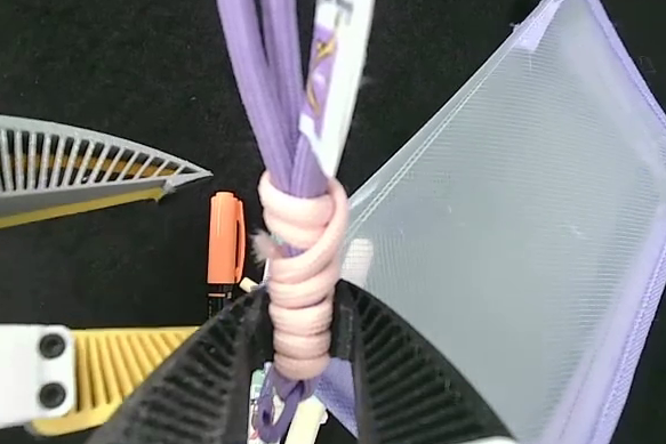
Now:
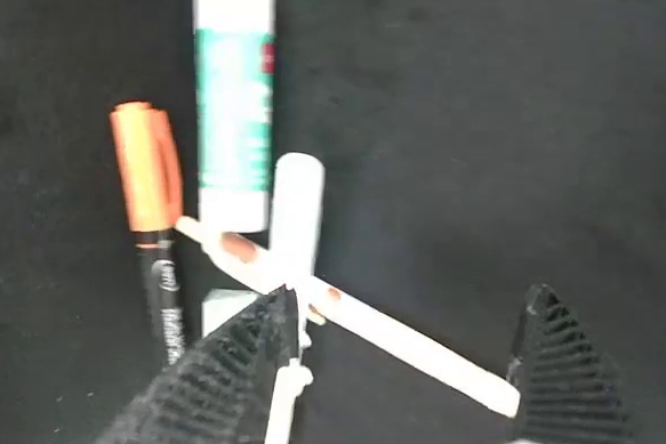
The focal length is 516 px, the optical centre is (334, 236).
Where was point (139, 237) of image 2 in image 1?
[212, 289]
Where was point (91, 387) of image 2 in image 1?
hidden
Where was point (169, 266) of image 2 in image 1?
hidden
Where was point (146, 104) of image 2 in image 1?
[232, 194]
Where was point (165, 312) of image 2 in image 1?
hidden
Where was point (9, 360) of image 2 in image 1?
hidden
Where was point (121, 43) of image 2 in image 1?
[218, 155]
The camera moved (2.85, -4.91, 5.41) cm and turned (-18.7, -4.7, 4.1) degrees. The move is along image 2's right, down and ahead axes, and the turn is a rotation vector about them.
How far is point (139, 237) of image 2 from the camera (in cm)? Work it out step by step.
In image 1: (212, 289)
Lens distortion: small
Corrected for the turn = (212, 289) rotated by (18.7, 4.7, -4.1) degrees = (253, 126)
Disparity in x = 253 − 139 = 114 px
Pixels from centre = 253 − 334 = -81 px
Depth = (focal length × move right − pixels from centre × move ahead) ÷ disparity = (516 × 2.85 − (-81) × 5.41) ÷ 114 = (1470.6 − (-438.21)) ÷ 114 = 1908.81 ÷ 114 = 16.7 cm
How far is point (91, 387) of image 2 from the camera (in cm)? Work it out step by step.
In image 1: hidden, so can't triangulate
Estimated depth ≈ 19.5 cm
